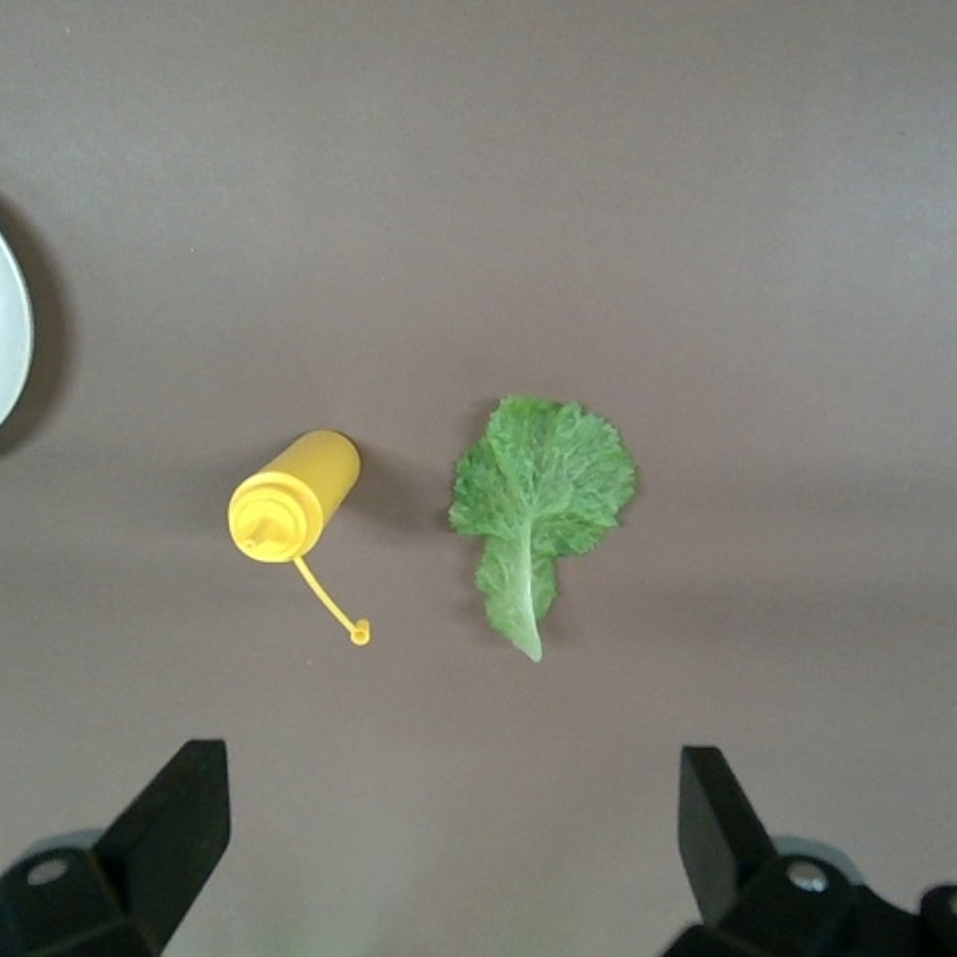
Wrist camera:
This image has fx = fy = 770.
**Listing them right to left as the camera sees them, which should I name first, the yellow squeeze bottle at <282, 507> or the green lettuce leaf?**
the green lettuce leaf

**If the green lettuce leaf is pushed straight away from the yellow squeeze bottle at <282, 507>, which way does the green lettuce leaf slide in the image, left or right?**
right

